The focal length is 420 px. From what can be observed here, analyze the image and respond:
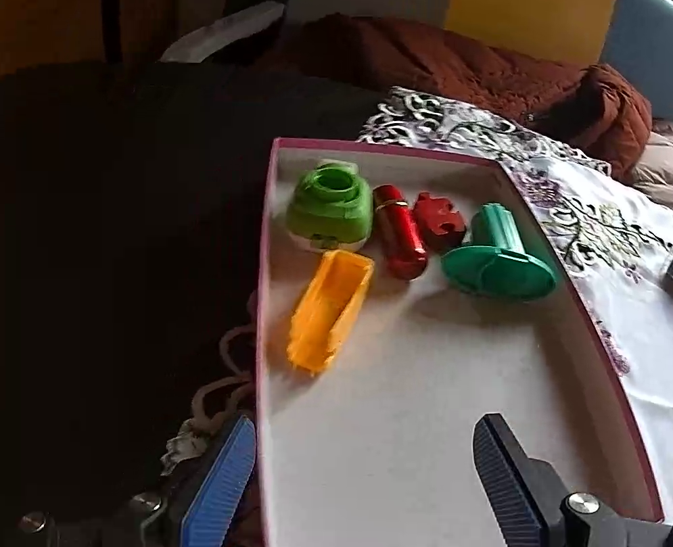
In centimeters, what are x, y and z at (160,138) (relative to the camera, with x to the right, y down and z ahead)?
(-15.5, -12.0, 33.1)

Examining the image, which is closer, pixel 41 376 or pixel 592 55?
pixel 41 376

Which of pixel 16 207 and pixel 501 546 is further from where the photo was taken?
pixel 16 207

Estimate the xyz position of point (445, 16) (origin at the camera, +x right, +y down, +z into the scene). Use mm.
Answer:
(228, -575, 773)

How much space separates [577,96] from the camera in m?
0.61

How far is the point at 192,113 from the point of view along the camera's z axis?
0.37m

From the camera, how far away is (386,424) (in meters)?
0.18

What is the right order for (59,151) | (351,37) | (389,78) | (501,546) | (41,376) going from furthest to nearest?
(351,37) > (389,78) > (59,151) > (41,376) > (501,546)

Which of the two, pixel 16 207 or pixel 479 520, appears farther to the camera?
pixel 16 207

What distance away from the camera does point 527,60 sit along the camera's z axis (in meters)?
0.70

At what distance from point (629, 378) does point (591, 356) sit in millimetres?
55

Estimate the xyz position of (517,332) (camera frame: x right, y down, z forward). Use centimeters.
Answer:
(10.8, 3.4, 23.0)

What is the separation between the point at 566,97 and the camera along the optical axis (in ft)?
2.01

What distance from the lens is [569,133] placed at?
0.59 meters

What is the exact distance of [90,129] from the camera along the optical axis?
339 mm

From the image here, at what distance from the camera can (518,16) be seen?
727mm

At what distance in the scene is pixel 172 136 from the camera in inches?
13.18

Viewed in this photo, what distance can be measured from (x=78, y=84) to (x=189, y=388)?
45.6 centimetres

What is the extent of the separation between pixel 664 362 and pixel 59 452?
1.277 ft

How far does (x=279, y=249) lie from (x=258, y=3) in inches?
37.03

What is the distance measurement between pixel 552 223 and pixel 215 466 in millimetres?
337

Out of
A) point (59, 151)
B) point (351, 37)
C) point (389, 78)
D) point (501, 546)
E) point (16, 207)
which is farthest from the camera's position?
point (351, 37)

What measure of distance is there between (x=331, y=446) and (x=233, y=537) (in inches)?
2.36
